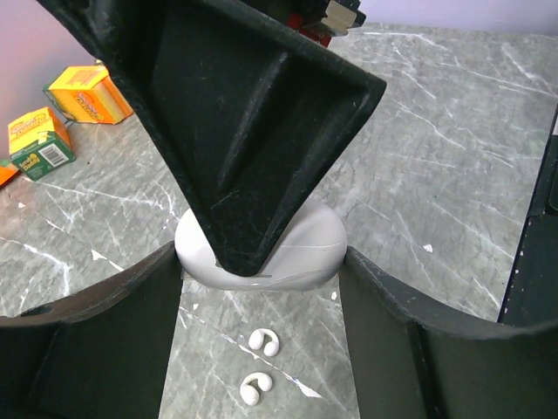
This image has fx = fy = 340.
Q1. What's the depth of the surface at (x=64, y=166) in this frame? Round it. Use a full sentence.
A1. The camera sees the surface at (x=64, y=166) at a depth of 55 cm.

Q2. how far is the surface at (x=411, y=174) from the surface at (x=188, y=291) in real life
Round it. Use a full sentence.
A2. A straight line from the surface at (x=188, y=291) to the surface at (x=411, y=174) would be 29 cm long.

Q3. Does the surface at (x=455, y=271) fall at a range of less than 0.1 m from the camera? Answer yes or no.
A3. No.

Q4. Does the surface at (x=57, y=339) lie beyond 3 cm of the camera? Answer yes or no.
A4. Yes.

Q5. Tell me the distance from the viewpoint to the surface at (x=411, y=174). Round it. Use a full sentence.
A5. Seen from the camera, the surface at (x=411, y=174) lies at a depth of 40 cm.

